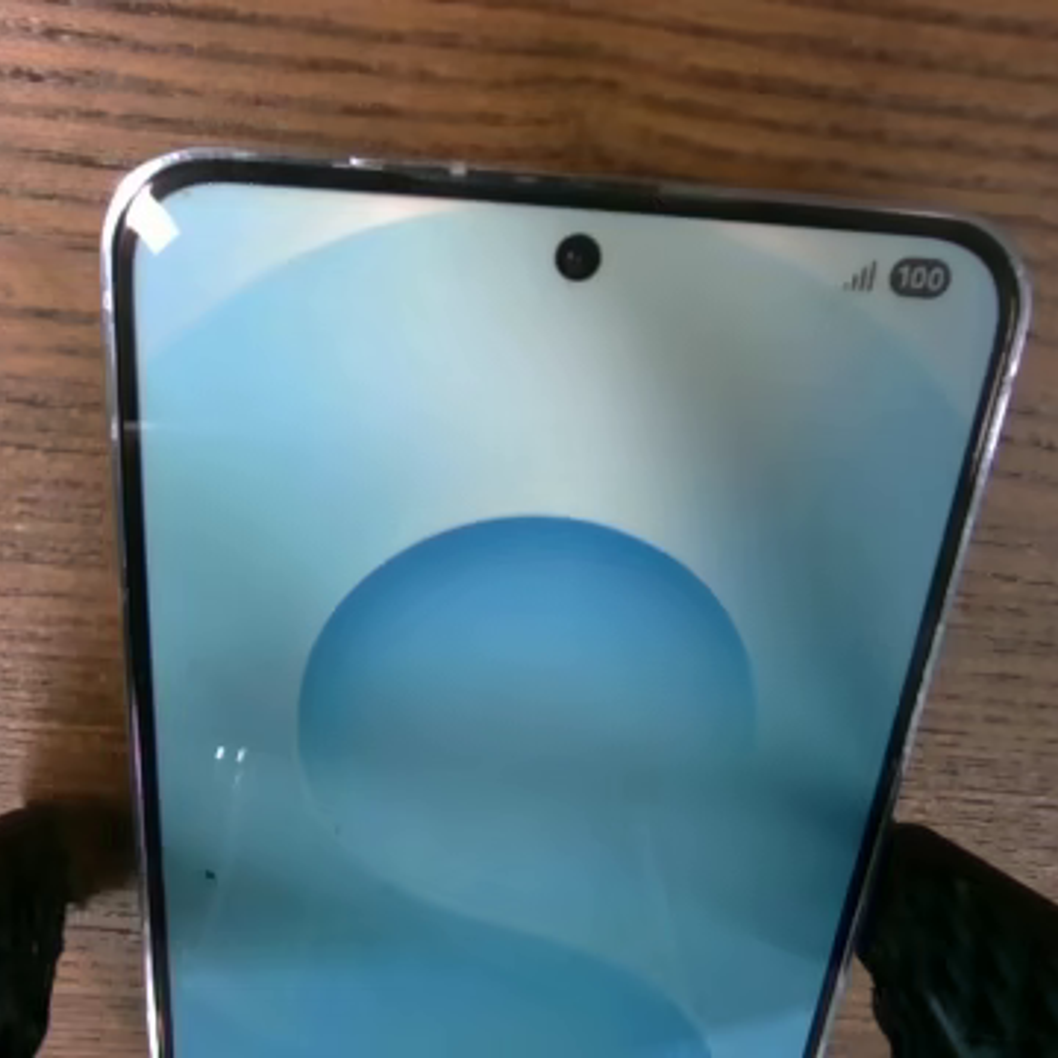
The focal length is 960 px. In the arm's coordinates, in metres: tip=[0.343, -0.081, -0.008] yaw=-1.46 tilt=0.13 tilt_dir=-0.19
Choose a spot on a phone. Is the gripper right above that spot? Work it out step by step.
Phone: at (556, 427)
Where the gripper would land: (468, 868)
Offset right in the image ≈ 0.007 m
Offset up in the image ≈ 0.045 m
Image right, in the arm's axes = (cos(yaw), sin(yaw)) = (cos(-1.46), sin(-1.46)) = (0.111, -0.994)
Image up, in the arm's axes = (-sin(yaw), cos(yaw)) = (0.994, 0.111)
Move = offset right × image right + offset up × image up = 0.007 × (0.111, -0.994) + 0.045 × (0.994, 0.111) = (0.046, -0.002) m
New position = tip + move = (0.343, -0.081) + (0.046, -0.002) = (0.389, -0.083) m
Distance to move = √(0.046² + (-0.002)²) = 0.046 m
Lined up (within 0.02 m)? 0.046 ≥ 0.02, so no
